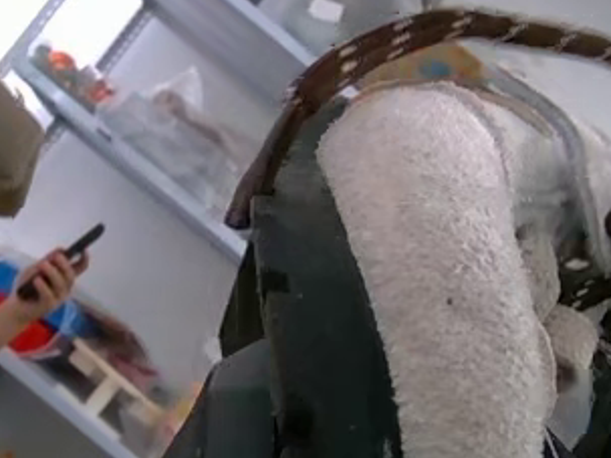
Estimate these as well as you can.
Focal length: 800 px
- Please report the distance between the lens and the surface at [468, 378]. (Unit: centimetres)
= 6.1
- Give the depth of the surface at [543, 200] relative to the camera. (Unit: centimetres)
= 10.3
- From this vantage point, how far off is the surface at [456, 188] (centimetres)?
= 7.3
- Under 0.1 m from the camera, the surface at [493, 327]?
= yes
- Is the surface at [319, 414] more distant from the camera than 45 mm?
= yes
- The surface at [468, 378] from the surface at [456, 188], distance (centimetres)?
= 1.9
